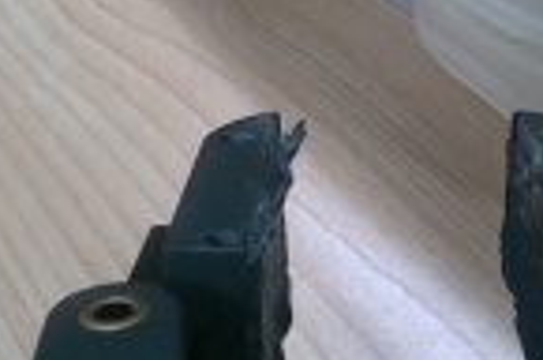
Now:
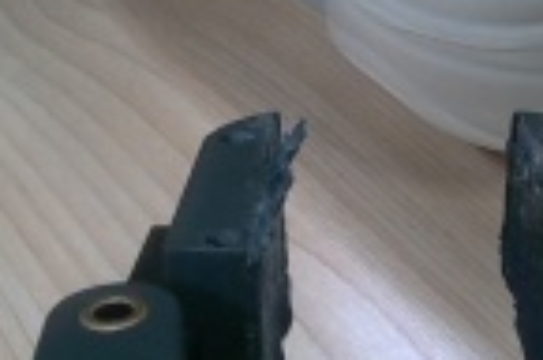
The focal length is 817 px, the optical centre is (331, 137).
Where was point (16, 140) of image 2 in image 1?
[66, 142]
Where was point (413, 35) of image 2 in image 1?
[530, 46]
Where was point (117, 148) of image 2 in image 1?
[176, 154]
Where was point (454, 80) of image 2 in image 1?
out of view
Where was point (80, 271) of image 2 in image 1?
hidden
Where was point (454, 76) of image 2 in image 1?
out of view
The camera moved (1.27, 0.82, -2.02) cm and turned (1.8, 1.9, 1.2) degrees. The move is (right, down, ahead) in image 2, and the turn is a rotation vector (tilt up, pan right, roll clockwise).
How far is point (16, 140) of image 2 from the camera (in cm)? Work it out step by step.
In image 1: (66, 142)
Lens distortion: small
Corrected for the turn = (66, 142) rotated by (-1.8, -1.9, -1.2) degrees = (36, 174)
Parallax in y = 174 - 140 = 34 px
Pixels from centre = 174 - 137 = 37 px
Depth = (focal length · move down - pixels from centre · move ahead) / parallax = (817 · 0.82 - 37 · (-2.02)) / 34 = (669.94 - (-74.74)) / 34 = 744.68 / 34 = 21.9 cm
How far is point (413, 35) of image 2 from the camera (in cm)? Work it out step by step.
In image 1: (530, 46)
Lens distortion: small
Corrected for the turn = (530, 46) rotated by (-1.8, -1.9, -1.2) degrees = (499, 69)
Parallax in x = 499 - 413 = 86 px
Pixels from centre = 499 - 331 = 168 px
Depth = (focal length · move right - pixels from centre · move ahead) / parallax = (817 · 1.27 - 168 · (-2.02)) / 86 = (1037.59 - (-339.36)) / 86 = 1376.95 / 86 = 16.0 cm
